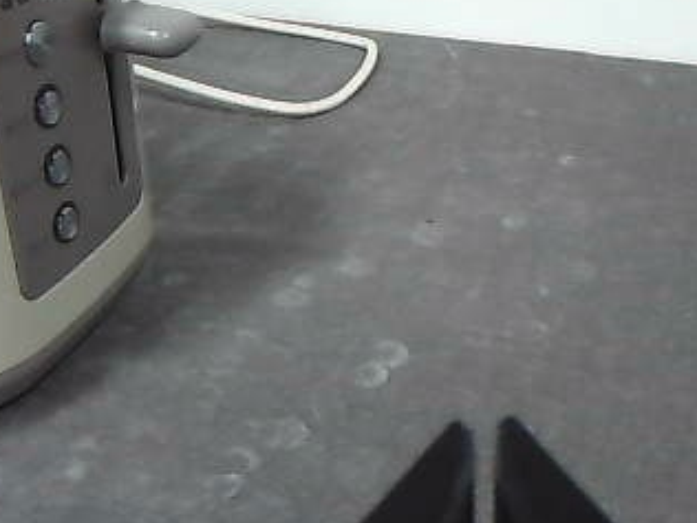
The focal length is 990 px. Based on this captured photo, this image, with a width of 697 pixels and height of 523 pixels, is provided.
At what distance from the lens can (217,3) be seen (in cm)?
79.3

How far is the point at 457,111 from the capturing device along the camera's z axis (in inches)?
24.21

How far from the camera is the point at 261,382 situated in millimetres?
378

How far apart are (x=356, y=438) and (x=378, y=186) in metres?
0.20

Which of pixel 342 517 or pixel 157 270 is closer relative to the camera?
pixel 342 517

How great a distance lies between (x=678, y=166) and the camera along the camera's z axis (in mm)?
545

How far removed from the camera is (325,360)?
0.39 metres

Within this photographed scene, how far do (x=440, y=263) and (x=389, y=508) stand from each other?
1.170ft

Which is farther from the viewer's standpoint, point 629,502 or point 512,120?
point 512,120

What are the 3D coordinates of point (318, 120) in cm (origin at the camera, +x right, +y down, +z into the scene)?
(-1.8, -8.5, 60.3)

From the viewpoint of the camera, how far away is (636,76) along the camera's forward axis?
26.63 inches

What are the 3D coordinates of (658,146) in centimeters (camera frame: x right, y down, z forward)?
(18.3, -6.8, 57.1)

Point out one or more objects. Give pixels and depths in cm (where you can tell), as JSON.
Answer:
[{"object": "grey lever", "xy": [148, 29], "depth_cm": 34.6}, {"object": "white cord", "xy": [301, 109]}]

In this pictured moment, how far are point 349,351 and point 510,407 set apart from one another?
69mm

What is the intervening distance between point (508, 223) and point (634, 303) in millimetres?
87

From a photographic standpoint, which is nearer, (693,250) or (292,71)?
(693,250)

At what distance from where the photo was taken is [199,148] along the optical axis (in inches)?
22.27

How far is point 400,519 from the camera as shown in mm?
96
